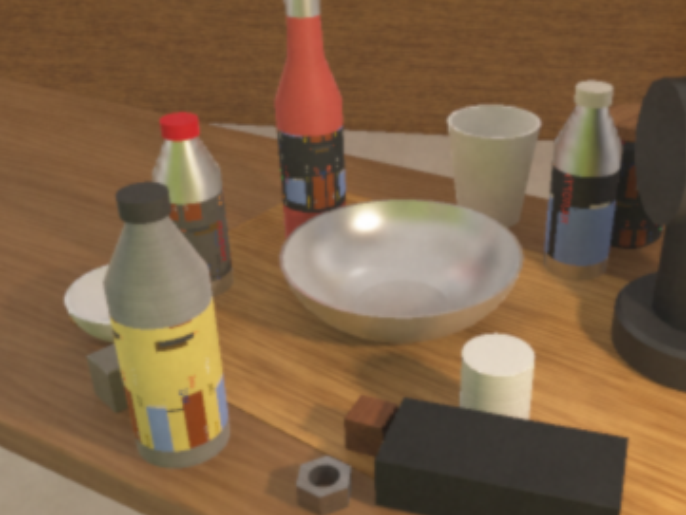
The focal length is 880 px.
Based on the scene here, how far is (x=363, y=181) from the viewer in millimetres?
972

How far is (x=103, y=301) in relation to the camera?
0.744 metres

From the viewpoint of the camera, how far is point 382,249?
2.601 feet

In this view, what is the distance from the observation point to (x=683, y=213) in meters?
0.567

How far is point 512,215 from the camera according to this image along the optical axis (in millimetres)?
859

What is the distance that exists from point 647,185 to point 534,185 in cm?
211.4

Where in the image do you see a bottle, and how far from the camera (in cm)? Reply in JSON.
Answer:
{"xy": [196, 194], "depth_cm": 72.0}

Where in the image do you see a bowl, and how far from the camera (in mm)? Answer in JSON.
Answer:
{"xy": [401, 268], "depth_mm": 784}

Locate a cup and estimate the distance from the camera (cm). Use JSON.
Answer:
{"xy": [493, 160], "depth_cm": 81.5}

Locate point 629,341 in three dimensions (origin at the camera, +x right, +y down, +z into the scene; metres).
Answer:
(0.216, 0.063, 0.643)

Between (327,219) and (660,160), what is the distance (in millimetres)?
300

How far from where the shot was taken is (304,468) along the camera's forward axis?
55.4 cm

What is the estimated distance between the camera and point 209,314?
1.817ft

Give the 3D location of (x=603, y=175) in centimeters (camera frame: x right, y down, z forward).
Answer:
(21.8, -6.8, 72.0)

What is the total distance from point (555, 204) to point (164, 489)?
0.401 m

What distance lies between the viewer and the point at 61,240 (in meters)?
0.874
